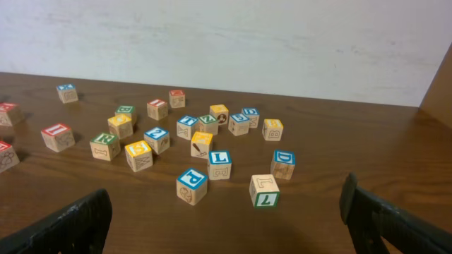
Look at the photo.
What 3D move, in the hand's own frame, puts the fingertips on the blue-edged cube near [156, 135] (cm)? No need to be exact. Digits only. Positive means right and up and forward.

[-11, -9, 25]

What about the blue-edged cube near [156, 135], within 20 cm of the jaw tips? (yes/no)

No

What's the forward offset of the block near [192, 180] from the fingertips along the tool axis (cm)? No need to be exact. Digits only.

16

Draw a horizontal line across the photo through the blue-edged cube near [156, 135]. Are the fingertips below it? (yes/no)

Yes

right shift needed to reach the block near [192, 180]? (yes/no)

No

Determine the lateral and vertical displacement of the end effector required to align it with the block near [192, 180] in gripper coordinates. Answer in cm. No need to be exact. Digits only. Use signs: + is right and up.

[-4, -11]

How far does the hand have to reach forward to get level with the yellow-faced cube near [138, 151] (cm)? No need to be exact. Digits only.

21

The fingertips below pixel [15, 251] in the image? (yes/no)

No

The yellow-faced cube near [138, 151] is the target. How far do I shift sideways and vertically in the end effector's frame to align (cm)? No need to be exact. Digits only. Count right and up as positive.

[-12, -10]

